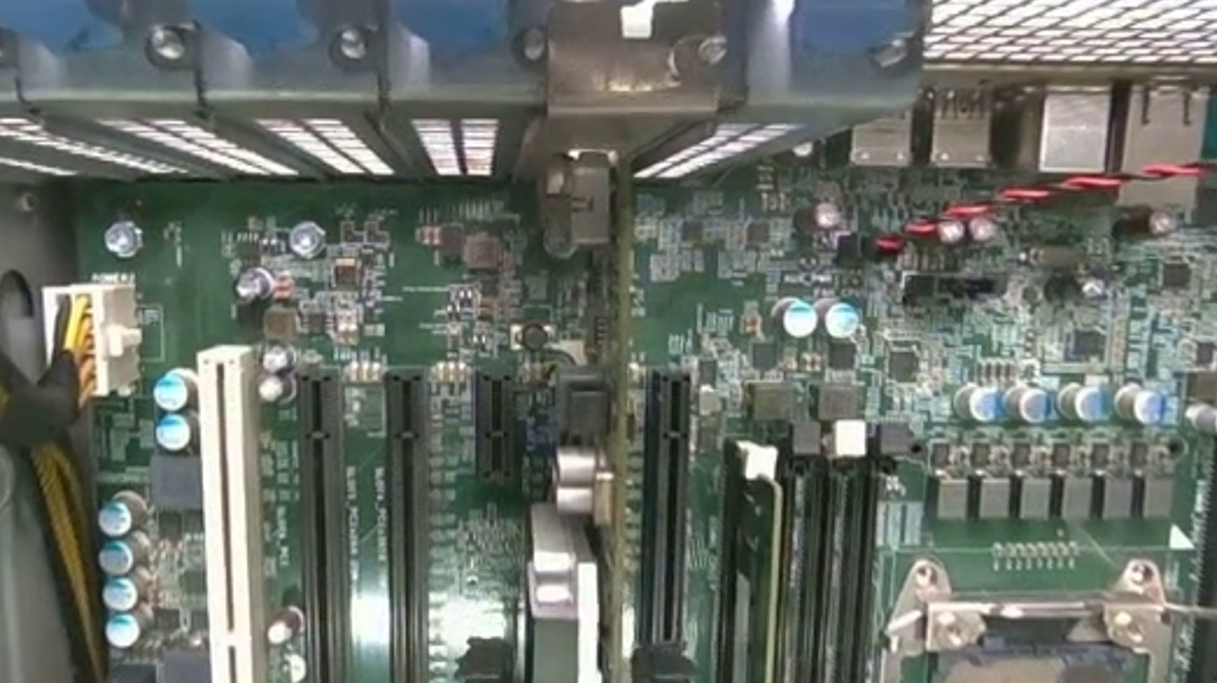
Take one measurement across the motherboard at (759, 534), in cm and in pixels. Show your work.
True size: about 27.1 cm
Edges: (102, 561), (1202, 517)
Apparent size = sqrt((1202 - 102)^2 + (561 - 517)^2) = 1101 px
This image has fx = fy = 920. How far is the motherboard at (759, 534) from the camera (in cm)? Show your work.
Depth = focal length * true size / apparent size = 920 * 27.1 / 1101 = 22.6 cm
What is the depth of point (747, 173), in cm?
21.5
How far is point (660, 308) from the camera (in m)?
0.218
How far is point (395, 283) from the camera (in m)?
0.215
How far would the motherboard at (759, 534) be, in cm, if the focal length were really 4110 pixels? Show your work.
Depth = focal length * true size / apparent size = 4110 * 27.1 / 1101 = 101.2 cm
